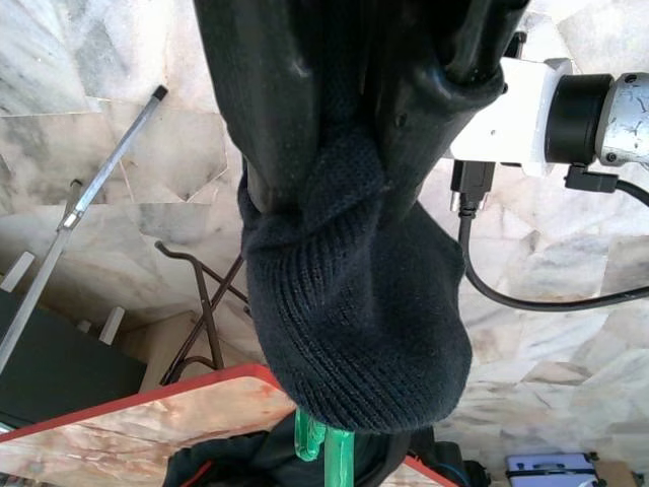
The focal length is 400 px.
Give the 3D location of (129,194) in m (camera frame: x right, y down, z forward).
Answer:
(-0.577, -0.169, 1.203)

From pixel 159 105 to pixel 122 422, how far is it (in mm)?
718

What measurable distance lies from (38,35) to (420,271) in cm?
112.9

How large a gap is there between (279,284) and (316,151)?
22mm

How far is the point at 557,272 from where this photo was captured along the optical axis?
1.40 m

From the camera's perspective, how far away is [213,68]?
7.0 centimetres

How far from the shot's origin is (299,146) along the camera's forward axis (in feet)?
0.20

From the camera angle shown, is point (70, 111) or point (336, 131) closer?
point (336, 131)

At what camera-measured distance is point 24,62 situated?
36.58 inches

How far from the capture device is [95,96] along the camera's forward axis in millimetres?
980

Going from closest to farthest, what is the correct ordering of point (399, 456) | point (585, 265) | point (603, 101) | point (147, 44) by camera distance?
1. point (603, 101)
2. point (399, 456)
3. point (147, 44)
4. point (585, 265)

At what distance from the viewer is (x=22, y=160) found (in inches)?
44.67

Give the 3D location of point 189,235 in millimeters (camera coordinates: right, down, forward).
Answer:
(-439, -50, 1328)

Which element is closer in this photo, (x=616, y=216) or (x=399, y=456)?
(x=399, y=456)

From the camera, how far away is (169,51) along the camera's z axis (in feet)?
2.93

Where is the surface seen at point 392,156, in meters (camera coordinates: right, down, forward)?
(0.011, -0.015, 0.066)

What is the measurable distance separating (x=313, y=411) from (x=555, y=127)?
228mm

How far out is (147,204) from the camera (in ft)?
4.04

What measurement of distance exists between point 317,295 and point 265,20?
4.7cm

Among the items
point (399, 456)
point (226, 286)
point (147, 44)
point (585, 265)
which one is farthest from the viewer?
point (585, 265)

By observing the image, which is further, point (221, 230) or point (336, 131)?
point (221, 230)

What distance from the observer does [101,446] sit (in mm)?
781
